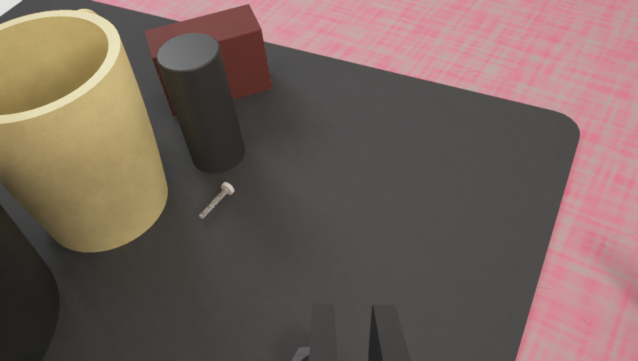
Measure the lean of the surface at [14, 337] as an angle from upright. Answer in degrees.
0°.
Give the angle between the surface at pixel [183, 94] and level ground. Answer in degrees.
90°.
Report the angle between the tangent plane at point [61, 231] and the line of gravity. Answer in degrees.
5°.
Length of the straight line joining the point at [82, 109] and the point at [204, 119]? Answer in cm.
7.1 centimeters.
